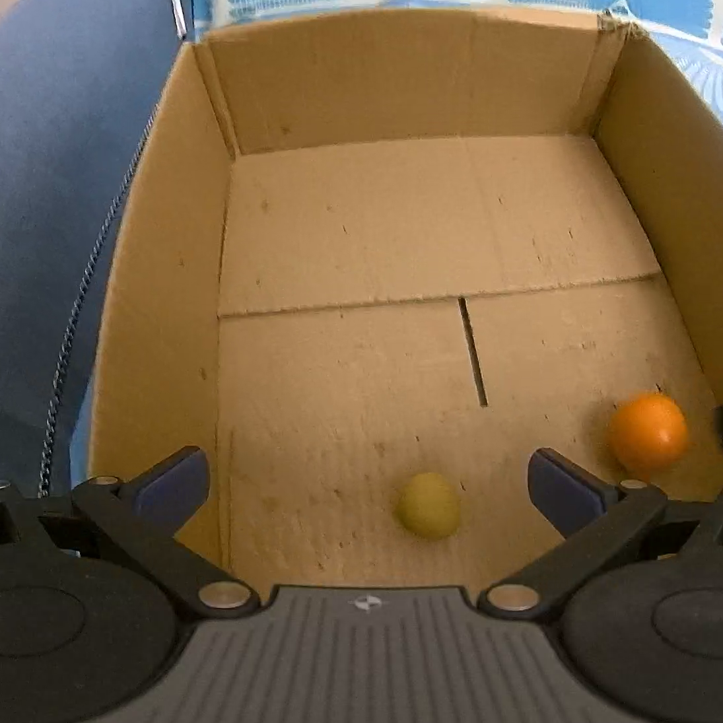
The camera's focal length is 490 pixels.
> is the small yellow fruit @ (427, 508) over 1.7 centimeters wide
Yep.
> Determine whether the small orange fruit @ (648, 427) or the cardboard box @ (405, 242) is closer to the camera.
The small orange fruit.
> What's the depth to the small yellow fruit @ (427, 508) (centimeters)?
20 centimeters.
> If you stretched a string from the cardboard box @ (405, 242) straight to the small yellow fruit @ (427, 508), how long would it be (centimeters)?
15 centimeters.
